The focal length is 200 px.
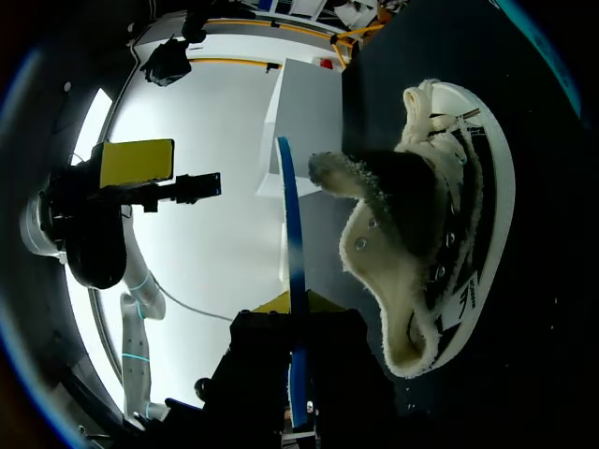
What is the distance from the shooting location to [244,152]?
58.11 inches

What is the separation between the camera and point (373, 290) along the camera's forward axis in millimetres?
146

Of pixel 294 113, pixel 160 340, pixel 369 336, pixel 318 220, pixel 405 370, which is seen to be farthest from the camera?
pixel 160 340

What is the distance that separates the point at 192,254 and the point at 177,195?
147.1cm

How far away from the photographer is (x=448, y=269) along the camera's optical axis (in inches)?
3.08

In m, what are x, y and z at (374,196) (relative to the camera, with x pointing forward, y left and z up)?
(0.072, -0.028, 0.010)

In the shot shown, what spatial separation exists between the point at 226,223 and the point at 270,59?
176.1 cm

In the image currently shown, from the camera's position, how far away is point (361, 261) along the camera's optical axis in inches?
5.74

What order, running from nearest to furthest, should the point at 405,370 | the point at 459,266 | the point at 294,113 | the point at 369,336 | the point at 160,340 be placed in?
the point at 459,266 → the point at 405,370 → the point at 369,336 → the point at 294,113 → the point at 160,340

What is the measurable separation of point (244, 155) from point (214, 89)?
74.2 centimetres

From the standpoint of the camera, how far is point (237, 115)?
1431 millimetres

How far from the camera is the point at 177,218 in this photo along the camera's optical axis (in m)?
1.356

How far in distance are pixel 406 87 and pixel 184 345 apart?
82.30 inches

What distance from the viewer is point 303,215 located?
594mm

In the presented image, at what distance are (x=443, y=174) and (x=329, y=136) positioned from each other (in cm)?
32.7

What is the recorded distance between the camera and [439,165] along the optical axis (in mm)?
84

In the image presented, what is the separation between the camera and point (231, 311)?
4.872ft

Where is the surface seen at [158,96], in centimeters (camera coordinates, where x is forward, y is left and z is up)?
(121.3, 133.6, 118.4)

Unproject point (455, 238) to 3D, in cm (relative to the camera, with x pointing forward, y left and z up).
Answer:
(7.9, -8.0, -0.8)

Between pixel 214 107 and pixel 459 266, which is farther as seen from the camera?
pixel 214 107

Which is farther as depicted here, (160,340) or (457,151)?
(160,340)

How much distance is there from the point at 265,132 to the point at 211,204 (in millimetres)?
958
